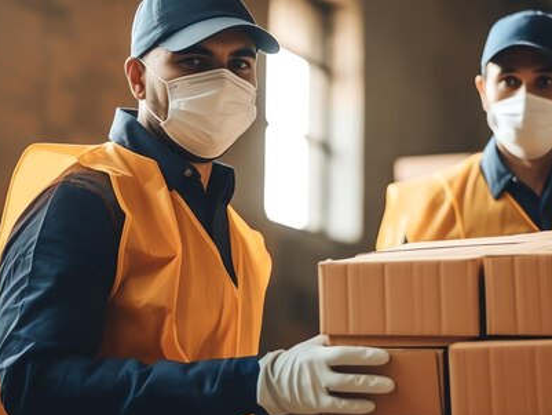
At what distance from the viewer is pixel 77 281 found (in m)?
1.86

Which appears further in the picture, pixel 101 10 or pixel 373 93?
pixel 373 93

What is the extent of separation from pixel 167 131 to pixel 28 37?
3000 millimetres

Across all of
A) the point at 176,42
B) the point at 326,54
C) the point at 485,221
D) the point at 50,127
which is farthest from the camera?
the point at 326,54

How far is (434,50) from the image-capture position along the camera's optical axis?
32.8 ft

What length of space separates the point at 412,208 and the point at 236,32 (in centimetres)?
103

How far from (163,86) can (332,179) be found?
6183 millimetres

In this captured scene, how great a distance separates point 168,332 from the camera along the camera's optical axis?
1.99m

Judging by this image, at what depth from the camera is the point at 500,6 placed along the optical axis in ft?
36.3

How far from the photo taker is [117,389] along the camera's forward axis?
180 cm

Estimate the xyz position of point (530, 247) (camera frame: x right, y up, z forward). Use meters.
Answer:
(0.41, -0.06, 1.69)

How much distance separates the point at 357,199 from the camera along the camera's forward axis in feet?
27.6

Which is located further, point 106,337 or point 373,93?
point 373,93

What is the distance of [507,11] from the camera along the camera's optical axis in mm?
11145

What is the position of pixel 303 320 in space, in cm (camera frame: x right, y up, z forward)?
(20, -82, 778)

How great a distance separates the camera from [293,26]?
25.9 ft

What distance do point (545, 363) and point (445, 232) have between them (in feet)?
5.16

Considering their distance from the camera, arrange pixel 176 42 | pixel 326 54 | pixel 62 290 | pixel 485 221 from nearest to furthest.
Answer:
pixel 62 290
pixel 176 42
pixel 485 221
pixel 326 54

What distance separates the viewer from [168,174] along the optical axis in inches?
88.3

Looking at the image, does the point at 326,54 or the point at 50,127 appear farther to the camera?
the point at 326,54

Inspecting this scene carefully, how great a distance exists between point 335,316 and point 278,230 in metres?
5.86

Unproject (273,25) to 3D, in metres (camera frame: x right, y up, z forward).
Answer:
(-0.02, 1.29, 7.54)

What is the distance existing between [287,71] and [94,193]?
19.5 ft
